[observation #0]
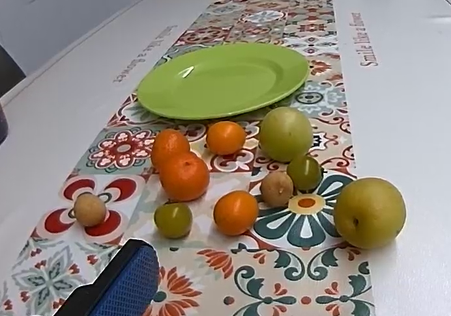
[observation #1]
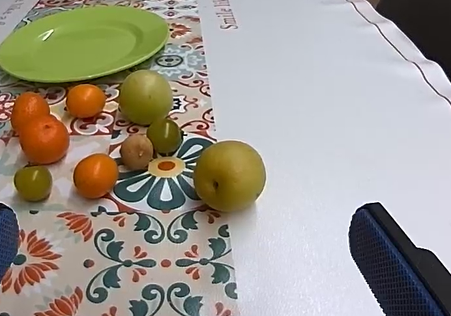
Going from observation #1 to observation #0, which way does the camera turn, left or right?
Left
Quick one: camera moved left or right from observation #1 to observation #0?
Left
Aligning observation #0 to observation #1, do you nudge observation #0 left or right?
Left
